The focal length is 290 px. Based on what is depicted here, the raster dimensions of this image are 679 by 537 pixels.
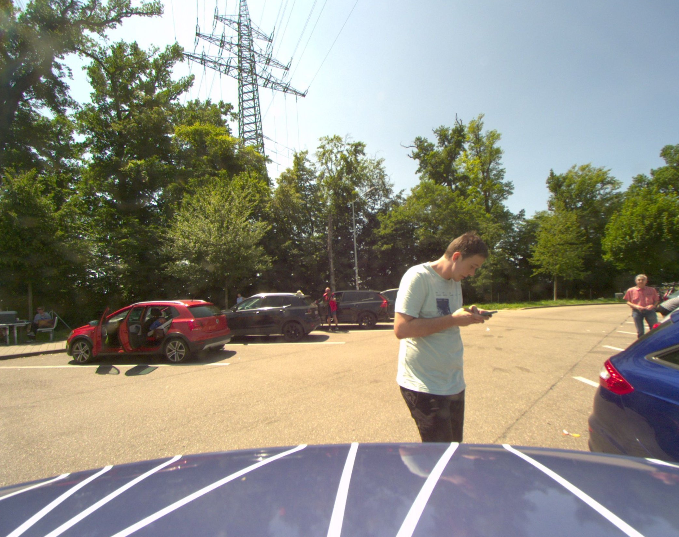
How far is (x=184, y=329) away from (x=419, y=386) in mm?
6773

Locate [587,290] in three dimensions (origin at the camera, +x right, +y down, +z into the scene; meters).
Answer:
(32.44, 2.83, 36.57)

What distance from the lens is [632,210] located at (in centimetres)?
2444

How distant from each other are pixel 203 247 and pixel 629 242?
107 feet

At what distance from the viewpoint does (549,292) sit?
36025 millimetres

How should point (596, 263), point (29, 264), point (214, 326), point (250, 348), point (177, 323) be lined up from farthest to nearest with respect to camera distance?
point (596, 263), point (29, 264), point (250, 348), point (214, 326), point (177, 323)

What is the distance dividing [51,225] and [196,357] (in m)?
10.4

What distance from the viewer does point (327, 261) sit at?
27.7 m

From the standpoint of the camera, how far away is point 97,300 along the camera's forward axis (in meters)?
19.5

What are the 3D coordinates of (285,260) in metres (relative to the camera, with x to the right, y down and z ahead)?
(-4.49, -0.58, 25.54)

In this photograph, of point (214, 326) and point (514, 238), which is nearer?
point (214, 326)

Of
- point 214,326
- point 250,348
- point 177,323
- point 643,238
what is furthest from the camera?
point 643,238

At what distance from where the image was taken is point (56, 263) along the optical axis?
1307 cm

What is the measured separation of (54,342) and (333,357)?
10.7 metres

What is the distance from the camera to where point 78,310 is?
19.2m

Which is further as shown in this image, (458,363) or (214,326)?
(214,326)

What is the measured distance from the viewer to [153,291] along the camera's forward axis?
2135 centimetres

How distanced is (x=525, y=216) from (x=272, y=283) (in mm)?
33976

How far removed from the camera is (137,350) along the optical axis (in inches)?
275

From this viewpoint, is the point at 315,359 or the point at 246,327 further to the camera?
the point at 246,327

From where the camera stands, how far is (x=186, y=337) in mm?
6896

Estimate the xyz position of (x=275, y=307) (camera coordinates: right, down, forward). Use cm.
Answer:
(-224, 141, 1051)

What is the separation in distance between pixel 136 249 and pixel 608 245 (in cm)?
3803
